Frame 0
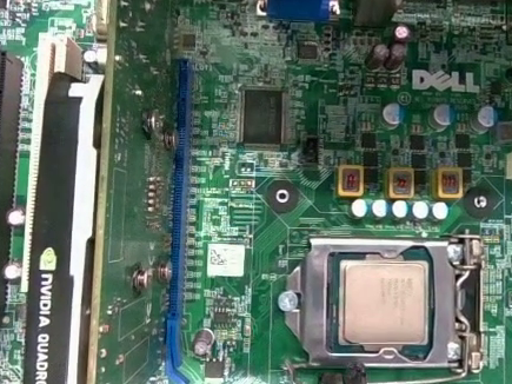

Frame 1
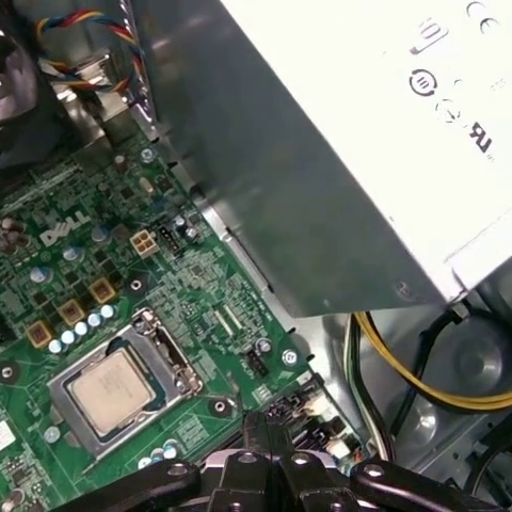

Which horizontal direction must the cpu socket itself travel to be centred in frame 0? left
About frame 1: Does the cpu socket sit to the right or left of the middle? left
